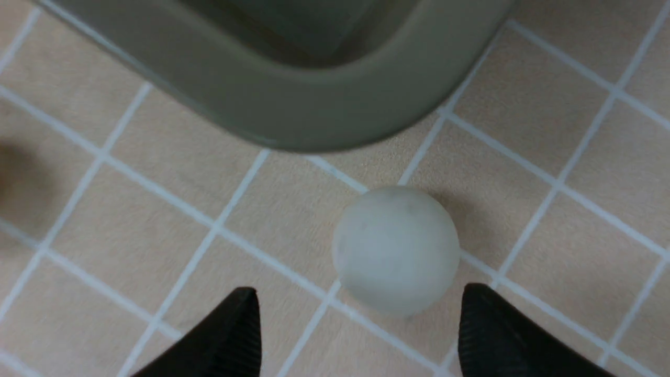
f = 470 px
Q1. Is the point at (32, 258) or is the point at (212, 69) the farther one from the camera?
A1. The point at (32, 258).

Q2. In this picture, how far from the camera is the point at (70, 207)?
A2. 169 mm.

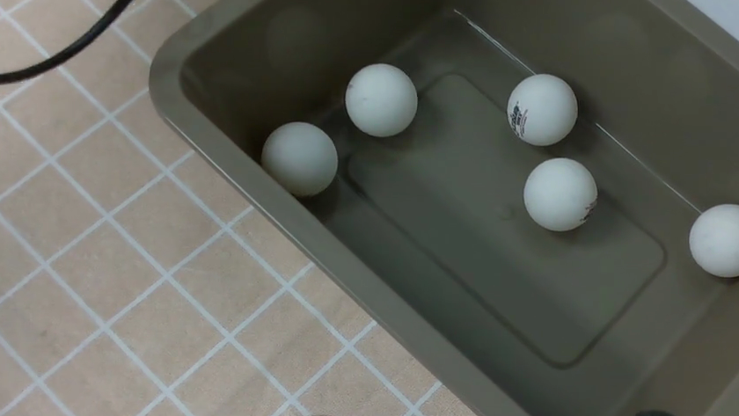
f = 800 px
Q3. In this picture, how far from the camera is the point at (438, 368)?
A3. 319 mm.

